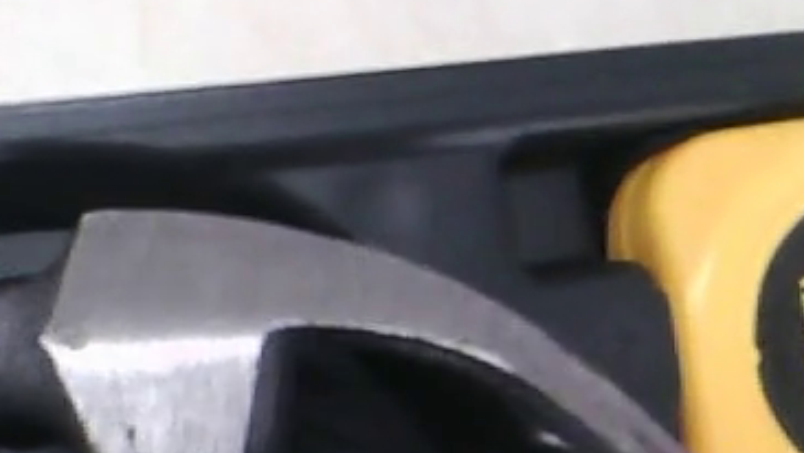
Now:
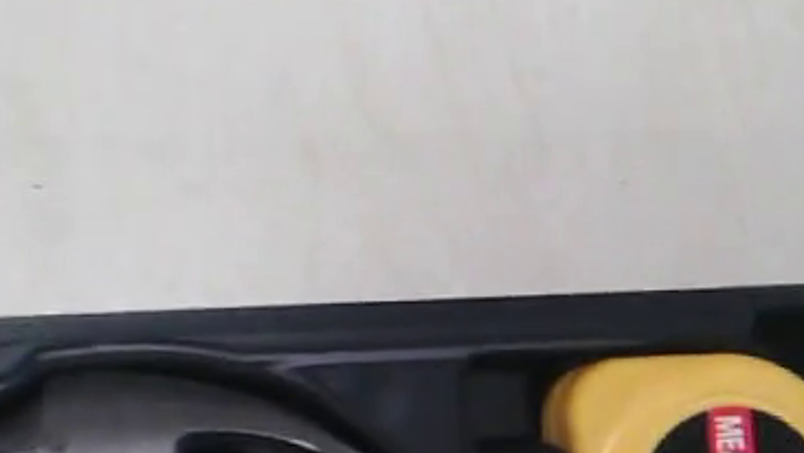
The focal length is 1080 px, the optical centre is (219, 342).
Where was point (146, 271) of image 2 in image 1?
[39, 62]
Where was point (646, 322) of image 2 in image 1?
[754, 76]
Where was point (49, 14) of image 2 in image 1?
out of view
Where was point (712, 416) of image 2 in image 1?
out of view
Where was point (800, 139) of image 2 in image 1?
out of view
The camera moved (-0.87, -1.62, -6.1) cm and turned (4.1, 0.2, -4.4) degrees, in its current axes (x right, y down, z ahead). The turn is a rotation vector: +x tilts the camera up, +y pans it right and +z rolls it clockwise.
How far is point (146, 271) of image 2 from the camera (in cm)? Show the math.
In image 1: (39, 62)
Lens distortion: small
With the camera's turn undone = (39, 62) rotated by (-4.1, -0.2, 4.4) degrees = (57, 130)
Shift in y = 130 - 271 = -141 px
Pixels from centre = 130 - 342 = -212 px
Depth = (focal length · move down - pixels from centre · move ahead) / shift = (1080 · (-1.62) - (-212) · (-6.1)) / (-141) = (-1749.6 - 1293.2) / (-141) = -3042.8 / (-141) = 21.6 cm
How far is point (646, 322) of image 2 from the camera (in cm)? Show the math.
In image 1: (754, 76)
Lens distortion: small
With the camera's turn undone = (754, 76) rotated by (-4.1, -0.2, 4.4) degrees = (758, 198)
Shift in y = 198 - 322 = -124 px
Pixels from centre = 198 - 342 = -144 px
Depth = (focal length · move down - pixels from centre · move ahead) / shift = (1080 · (-1.62) - (-144) · (-6.1)) / (-124) = (-1749.6 - 878.4) / (-124) = -2628 / (-124) = 21.2 cm
